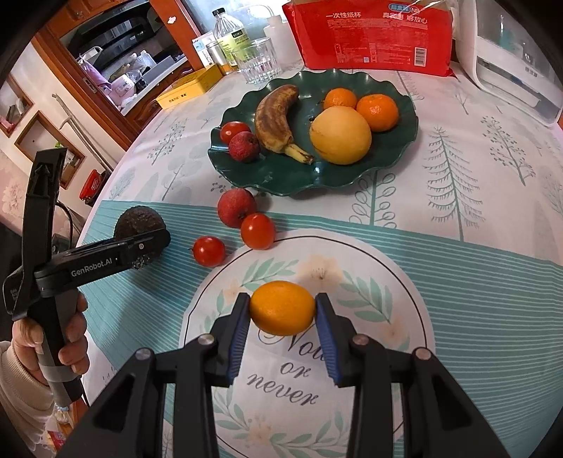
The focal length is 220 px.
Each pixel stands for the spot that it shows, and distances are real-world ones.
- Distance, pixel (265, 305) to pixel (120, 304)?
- About 8.8 inches, straight-line.
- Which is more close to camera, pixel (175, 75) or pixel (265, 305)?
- That would be pixel (265, 305).
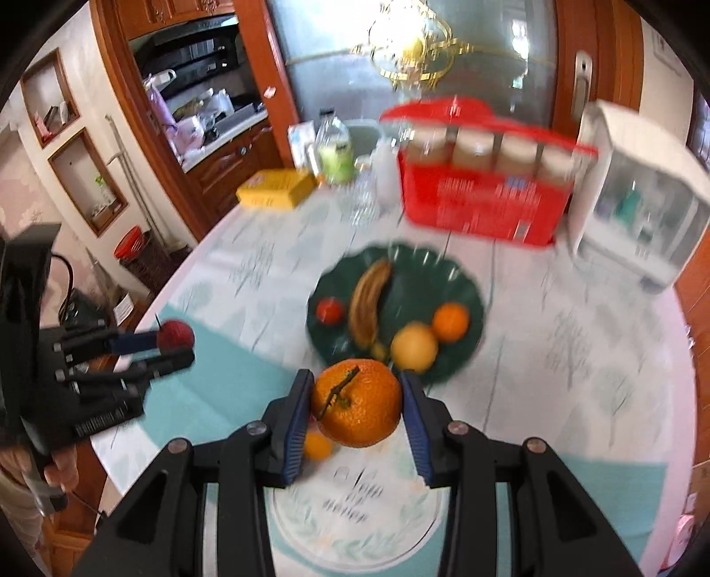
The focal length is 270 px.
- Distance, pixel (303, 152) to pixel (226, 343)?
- About 19.8 inches, straight-line.
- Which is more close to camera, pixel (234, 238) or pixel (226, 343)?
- That would be pixel (226, 343).
